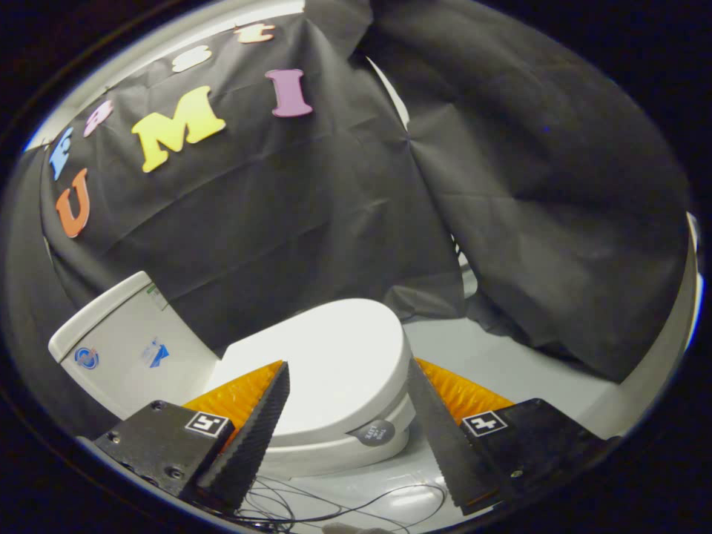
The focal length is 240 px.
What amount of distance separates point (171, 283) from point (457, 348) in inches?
49.93

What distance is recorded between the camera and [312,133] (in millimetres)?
812

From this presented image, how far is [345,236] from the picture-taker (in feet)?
3.37

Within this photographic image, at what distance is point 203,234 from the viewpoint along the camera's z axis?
83.3cm

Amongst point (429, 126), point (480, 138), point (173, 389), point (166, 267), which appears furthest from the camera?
point (166, 267)

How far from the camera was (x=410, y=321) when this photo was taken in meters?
1.12

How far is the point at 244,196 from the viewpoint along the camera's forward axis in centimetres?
83.3

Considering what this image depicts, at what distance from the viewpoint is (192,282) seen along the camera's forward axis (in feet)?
2.93

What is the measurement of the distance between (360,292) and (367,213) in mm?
429

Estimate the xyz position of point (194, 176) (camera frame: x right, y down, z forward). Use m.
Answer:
(-0.631, -0.411, 0.712)

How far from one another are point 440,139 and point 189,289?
3.991 ft

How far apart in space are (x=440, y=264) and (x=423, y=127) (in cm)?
68.0

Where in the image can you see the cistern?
[127,338]

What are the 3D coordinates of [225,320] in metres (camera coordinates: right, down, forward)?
(-0.636, 0.296, 1.018)

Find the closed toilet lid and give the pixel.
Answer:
[331,363]

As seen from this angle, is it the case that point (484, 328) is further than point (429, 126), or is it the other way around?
point (484, 328)

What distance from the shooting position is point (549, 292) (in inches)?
18.41

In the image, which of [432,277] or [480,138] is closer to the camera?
[480,138]

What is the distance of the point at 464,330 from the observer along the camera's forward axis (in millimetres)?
899
